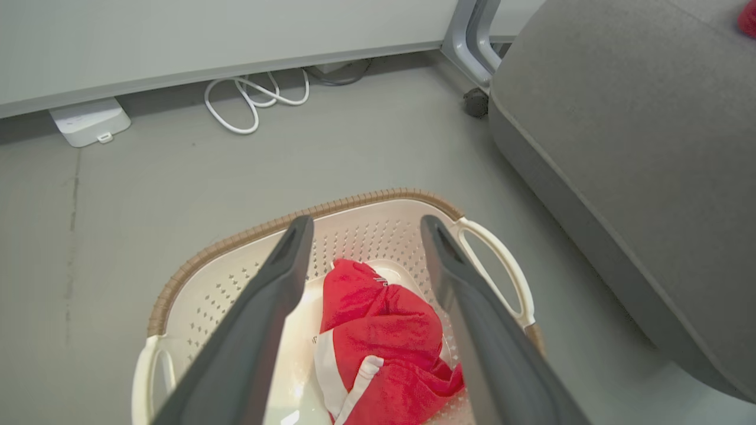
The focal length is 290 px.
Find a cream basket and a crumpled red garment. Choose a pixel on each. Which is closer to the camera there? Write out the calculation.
Cream basket: pixel (201, 260), depth ≈ 23.3 cm
Crumpled red garment: pixel (383, 342), depth ≈ 29.0 cm
Depths: 23.3 < 29.0
Closer to the camera: cream basket
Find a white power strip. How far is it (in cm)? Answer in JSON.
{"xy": [89, 120], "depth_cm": 42.8}
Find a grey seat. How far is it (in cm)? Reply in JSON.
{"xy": [619, 130], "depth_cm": 33.2}
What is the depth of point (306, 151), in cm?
51.2
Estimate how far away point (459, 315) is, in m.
0.069
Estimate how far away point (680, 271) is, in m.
0.307
